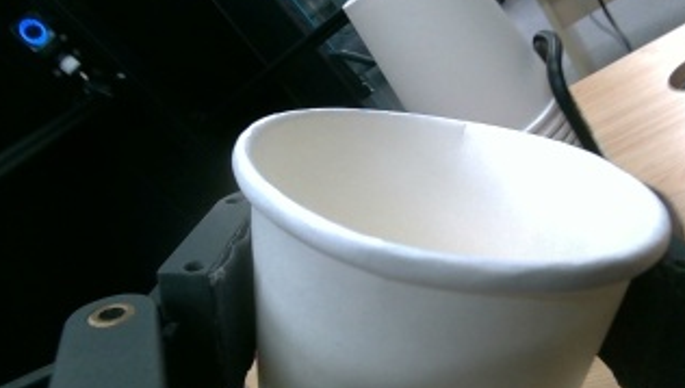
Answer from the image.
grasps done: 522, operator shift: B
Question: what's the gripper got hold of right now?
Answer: a white paper cup

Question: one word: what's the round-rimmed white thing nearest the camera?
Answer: cup

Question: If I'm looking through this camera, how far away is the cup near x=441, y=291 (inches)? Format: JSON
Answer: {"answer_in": 2.1}

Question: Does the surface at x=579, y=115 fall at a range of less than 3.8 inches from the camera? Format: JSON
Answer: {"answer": false}

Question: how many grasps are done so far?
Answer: 522 grasps

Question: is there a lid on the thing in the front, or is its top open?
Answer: Its top is open, with no lid on it.

